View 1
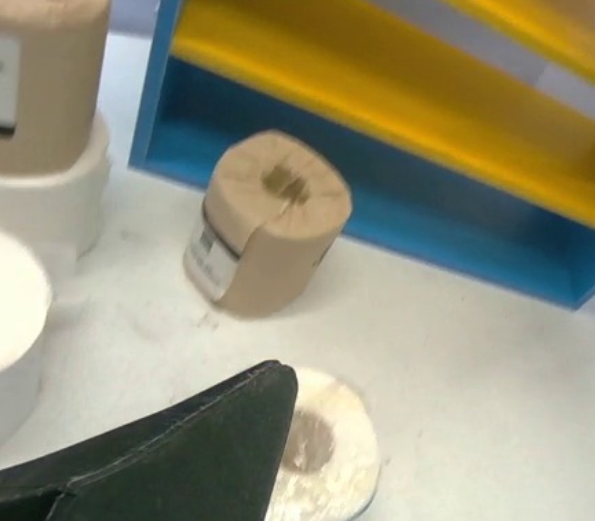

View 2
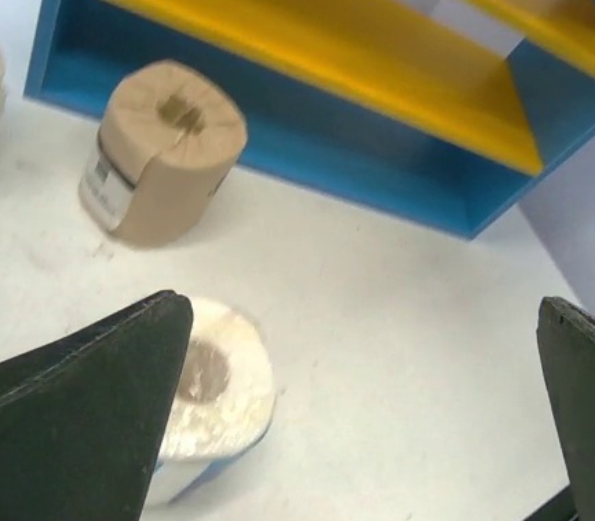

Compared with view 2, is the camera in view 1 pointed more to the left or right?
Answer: left
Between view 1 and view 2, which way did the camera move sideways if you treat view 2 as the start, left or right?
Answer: left
